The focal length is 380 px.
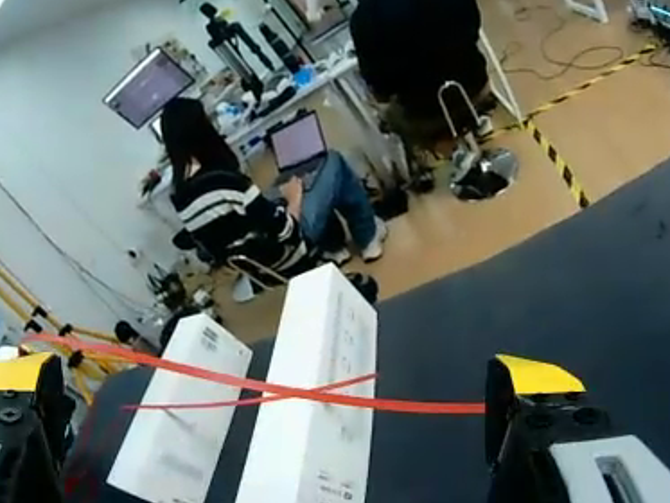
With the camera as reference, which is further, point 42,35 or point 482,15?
point 482,15

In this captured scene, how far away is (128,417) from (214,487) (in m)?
0.319

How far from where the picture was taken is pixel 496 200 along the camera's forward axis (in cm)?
157.5

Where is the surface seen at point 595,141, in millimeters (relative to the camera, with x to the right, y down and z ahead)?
(1202, -433, 1365)

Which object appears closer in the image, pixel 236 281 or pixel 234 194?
pixel 234 194

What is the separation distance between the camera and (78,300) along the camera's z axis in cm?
219.4

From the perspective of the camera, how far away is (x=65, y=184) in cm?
235.9

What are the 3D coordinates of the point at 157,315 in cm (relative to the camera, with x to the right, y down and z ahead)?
(-109.3, 42.8, 216.9)

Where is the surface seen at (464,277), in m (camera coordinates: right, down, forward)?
(0.158, 0.035, 0.445)

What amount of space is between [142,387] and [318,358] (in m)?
0.522

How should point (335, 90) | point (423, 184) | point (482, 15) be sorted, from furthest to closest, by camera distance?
point (482, 15)
point (423, 184)
point (335, 90)

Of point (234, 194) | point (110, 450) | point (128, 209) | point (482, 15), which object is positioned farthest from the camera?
point (482, 15)

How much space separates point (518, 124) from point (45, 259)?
3.068 meters

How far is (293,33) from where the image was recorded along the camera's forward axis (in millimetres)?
4853

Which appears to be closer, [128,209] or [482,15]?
[128,209]

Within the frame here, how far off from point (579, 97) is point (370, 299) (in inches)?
59.46

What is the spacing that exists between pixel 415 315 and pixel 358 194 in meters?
1.258

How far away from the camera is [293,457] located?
275 millimetres

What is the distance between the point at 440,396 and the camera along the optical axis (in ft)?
1.175

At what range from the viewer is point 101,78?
294.3cm

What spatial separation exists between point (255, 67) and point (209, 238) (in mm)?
3723

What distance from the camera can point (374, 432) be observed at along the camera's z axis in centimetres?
37.0

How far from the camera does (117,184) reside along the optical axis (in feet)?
9.325
